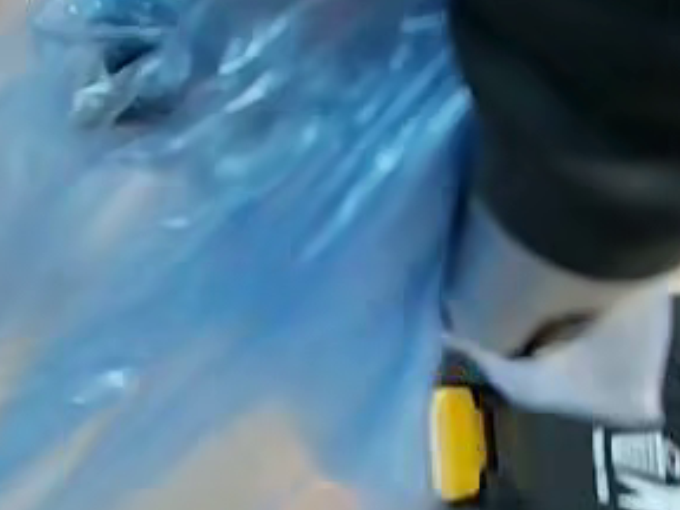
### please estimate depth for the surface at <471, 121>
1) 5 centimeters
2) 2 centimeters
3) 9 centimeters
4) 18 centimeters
3

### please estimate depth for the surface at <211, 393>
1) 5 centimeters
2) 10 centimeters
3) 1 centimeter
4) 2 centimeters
2

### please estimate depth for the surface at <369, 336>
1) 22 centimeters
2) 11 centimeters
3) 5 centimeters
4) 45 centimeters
2

